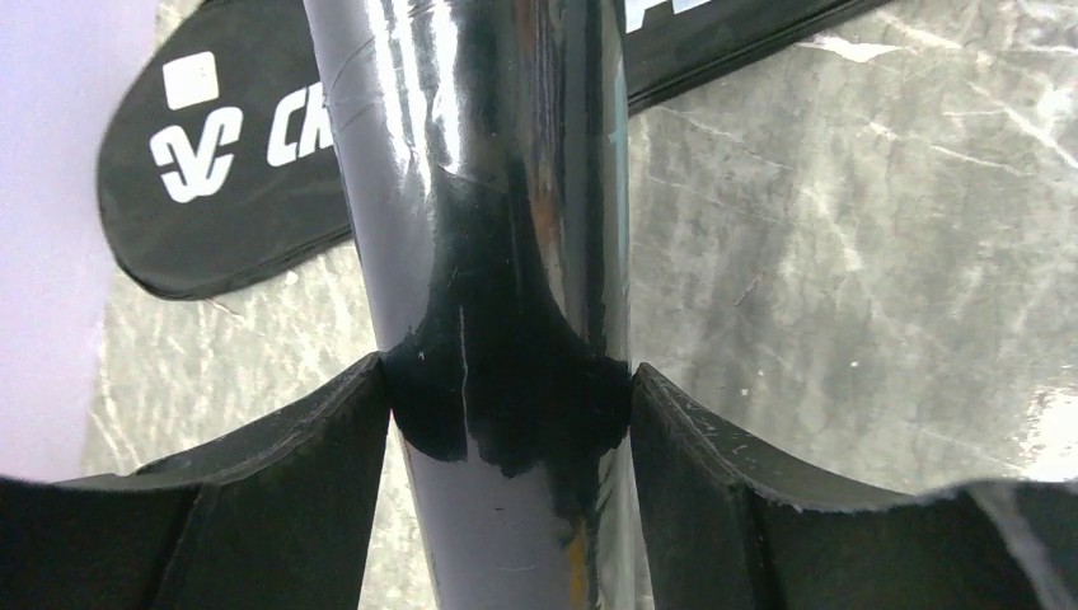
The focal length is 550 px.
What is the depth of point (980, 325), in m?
0.199
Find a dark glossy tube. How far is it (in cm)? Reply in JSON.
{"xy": [477, 85], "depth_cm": 10.1}
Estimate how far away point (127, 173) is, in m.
0.478
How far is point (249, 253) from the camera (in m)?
0.404
